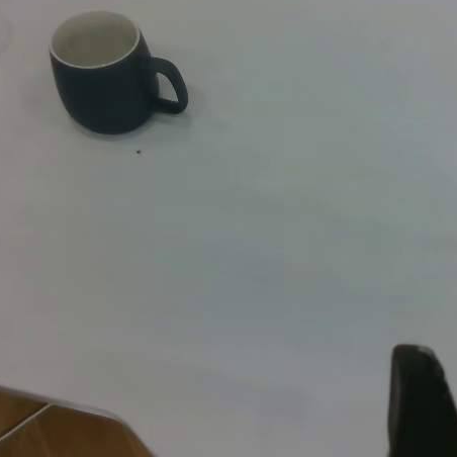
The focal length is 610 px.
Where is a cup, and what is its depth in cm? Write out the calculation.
Location: (105, 68)
Edge pixels: (94, 11), (135, 127)
Size in the image = sqrt((135 - 94)^2 + (127 - 11)^2) = 123 px
Real size ≈ 10.8 cm
Depth = focal length * real size / size in the image = 610 * 10.8 / 123 = 53.6 cm
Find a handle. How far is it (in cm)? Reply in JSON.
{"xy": [159, 65], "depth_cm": 56.6}
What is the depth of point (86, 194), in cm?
55.9
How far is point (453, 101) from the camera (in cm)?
60.9
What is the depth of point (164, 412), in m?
0.456
